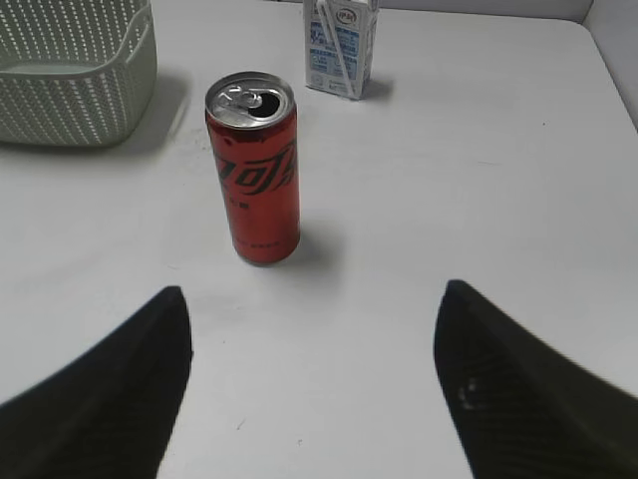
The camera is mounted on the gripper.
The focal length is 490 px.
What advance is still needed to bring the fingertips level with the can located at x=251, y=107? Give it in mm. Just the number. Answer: 182
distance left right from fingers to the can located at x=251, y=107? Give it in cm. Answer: 3.3 to the left
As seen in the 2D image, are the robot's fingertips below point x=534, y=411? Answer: no
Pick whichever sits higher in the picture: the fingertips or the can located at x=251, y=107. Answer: the can located at x=251, y=107
